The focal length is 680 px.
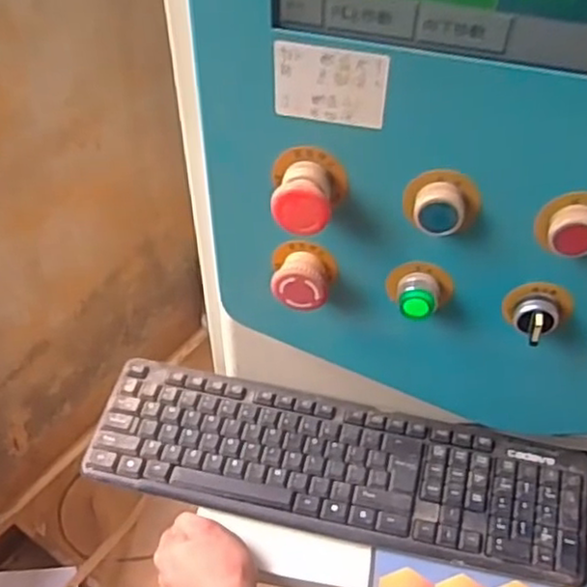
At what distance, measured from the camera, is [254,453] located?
1.916 feet

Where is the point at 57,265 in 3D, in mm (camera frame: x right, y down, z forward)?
(-495, -36, 1513)

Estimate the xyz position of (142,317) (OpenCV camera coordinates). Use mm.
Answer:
(-394, 85, 1846)

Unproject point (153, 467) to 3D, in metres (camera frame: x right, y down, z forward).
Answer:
(-0.120, 0.154, 0.573)

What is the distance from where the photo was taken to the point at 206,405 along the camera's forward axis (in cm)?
61.8

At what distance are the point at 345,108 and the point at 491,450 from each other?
0.333m

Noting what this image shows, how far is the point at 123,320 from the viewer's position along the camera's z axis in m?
1.792

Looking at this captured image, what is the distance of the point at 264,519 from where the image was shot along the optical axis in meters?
0.548

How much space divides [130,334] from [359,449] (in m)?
1.362

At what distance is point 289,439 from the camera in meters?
0.593

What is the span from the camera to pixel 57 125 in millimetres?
1391

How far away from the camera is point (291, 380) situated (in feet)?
2.082

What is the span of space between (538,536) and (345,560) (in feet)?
0.534

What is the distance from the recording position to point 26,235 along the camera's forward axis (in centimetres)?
140.5

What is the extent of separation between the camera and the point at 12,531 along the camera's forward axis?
1485 millimetres
